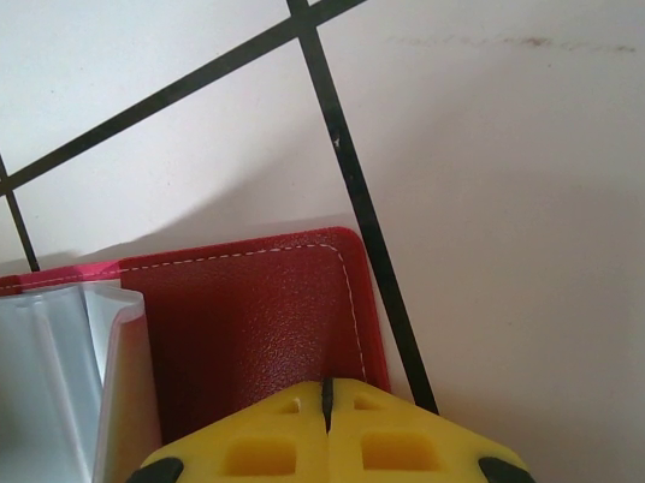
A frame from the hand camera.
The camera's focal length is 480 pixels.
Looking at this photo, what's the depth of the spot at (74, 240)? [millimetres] ~124 mm
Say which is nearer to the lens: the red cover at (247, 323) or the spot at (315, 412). the spot at (315, 412)
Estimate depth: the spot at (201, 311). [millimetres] ~106 mm
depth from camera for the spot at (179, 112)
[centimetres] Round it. ~10 cm
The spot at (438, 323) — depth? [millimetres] ~87 mm
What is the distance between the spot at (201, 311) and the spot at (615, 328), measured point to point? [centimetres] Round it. ~8 cm
